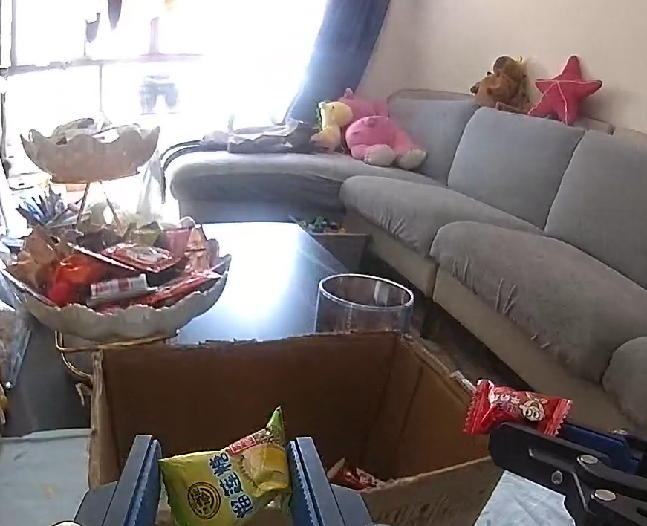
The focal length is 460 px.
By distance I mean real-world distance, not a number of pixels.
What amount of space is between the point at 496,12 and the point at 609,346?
2031mm

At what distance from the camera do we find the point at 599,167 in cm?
146.6

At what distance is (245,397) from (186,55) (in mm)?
4051

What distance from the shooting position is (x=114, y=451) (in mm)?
257

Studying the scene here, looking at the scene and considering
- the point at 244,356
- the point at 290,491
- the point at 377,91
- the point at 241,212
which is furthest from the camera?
the point at 377,91

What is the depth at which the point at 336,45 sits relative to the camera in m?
2.657

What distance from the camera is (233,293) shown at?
0.729 meters

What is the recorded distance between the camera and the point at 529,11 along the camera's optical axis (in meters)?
1.916

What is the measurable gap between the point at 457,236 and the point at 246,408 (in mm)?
1106

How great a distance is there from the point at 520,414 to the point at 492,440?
0.016m

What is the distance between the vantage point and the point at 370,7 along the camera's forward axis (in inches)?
104.07

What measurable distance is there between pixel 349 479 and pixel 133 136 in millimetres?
450

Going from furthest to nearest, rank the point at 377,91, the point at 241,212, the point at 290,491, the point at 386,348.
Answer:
the point at 377,91 > the point at 241,212 > the point at 386,348 > the point at 290,491

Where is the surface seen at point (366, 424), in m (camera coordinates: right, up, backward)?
(0.041, -0.137, -0.377)

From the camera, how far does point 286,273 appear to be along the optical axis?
2.765 ft

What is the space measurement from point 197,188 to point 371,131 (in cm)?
103.2

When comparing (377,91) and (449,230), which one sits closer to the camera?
(449,230)

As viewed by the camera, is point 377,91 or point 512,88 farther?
point 377,91

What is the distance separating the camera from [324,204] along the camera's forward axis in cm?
200.9

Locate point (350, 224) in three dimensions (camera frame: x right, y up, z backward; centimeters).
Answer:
(12.2, 16.6, -198.3)

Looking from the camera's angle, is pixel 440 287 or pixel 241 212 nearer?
pixel 440 287

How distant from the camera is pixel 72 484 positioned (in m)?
0.317

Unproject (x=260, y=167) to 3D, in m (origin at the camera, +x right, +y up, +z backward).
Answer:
(-0.256, 0.409, -1.912)
